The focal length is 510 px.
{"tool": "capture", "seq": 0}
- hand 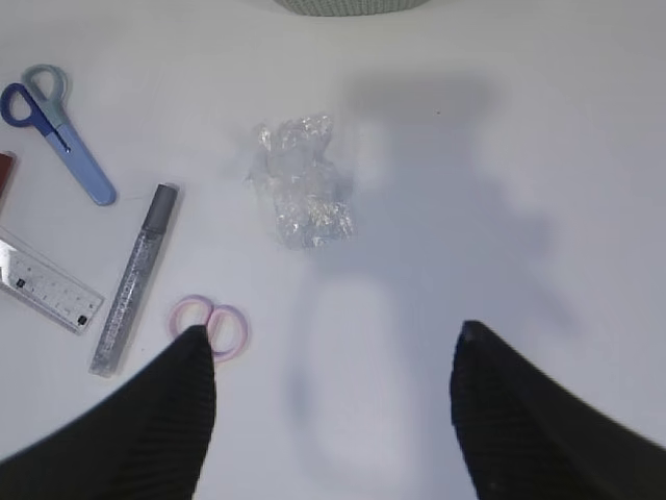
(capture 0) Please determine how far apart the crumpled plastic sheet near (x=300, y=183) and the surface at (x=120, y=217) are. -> Somewhere around 12.9 cm.
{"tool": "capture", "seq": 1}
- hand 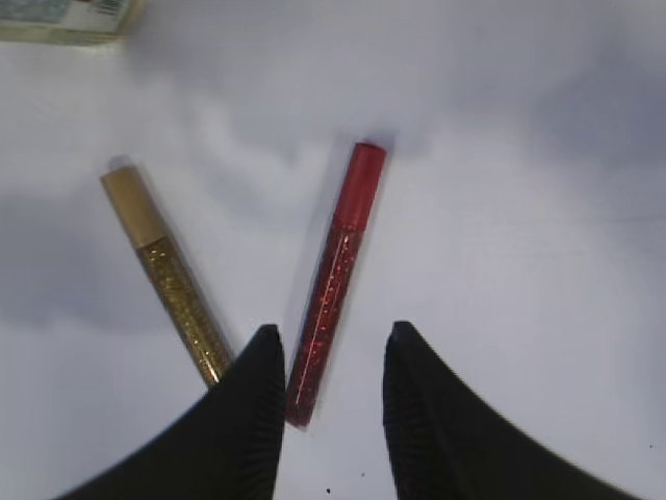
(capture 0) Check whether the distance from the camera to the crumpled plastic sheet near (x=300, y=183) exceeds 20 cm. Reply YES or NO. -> YES
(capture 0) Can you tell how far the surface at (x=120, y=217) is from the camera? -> Maybe 35.7 cm.
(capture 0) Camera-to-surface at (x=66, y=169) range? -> Its depth is about 36.9 cm.
